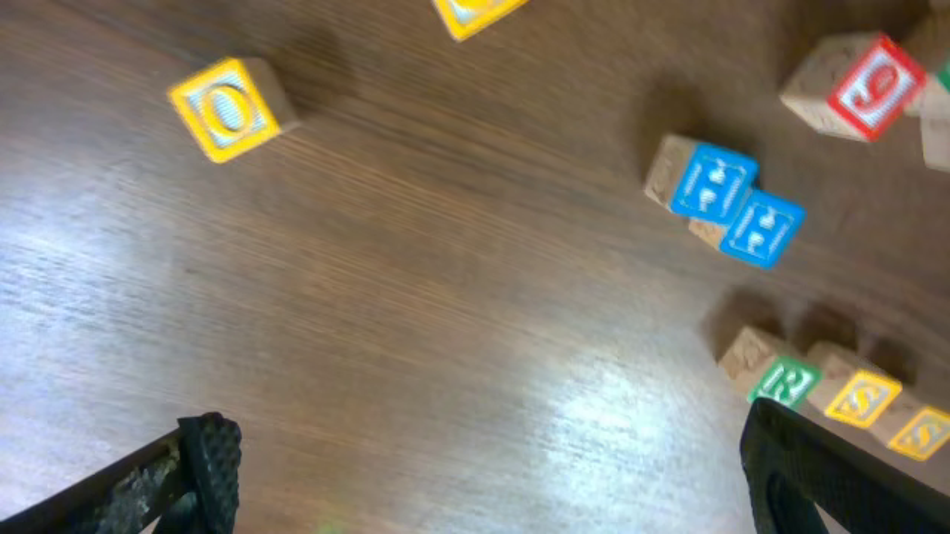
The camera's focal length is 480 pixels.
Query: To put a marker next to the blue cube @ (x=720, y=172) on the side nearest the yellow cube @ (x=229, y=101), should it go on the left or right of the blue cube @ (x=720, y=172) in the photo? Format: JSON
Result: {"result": "left"}
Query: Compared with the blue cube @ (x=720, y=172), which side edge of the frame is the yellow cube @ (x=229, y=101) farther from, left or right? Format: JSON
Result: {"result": "right"}
